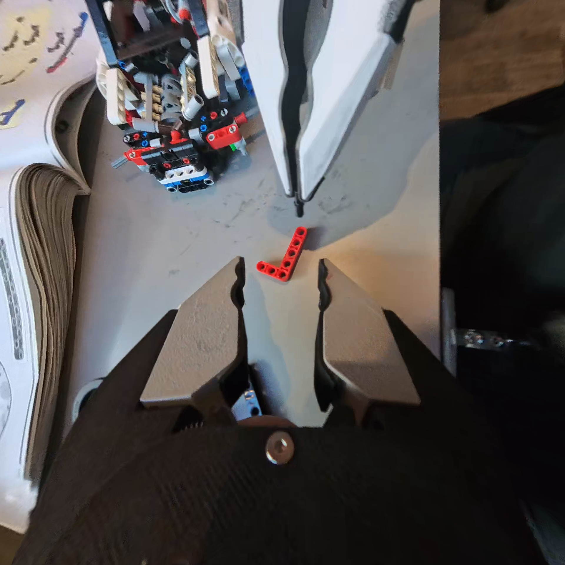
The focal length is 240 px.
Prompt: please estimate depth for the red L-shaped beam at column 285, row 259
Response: 16 cm

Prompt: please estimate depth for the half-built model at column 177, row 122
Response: 17 cm

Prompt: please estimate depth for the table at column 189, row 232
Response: 19 cm

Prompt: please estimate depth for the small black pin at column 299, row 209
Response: 16 cm

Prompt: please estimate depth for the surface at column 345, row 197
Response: 17 cm

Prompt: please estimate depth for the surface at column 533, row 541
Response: 4 cm

